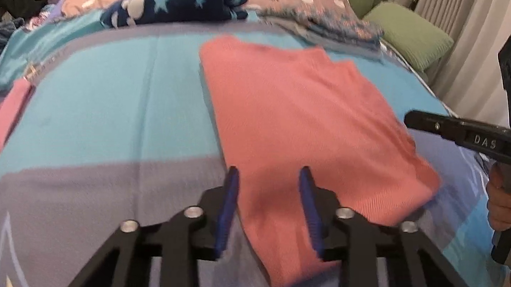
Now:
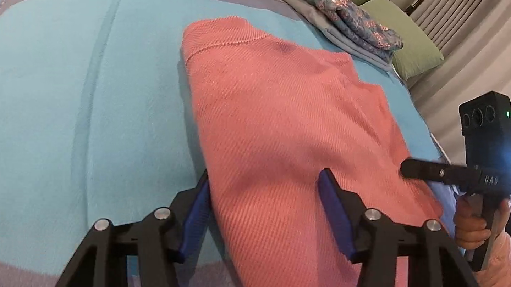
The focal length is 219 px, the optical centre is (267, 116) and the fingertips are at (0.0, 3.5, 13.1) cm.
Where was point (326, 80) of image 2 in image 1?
[299, 68]
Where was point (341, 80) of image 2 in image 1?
[312, 65]
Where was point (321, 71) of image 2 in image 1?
[293, 62]
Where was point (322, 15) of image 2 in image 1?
[302, 26]
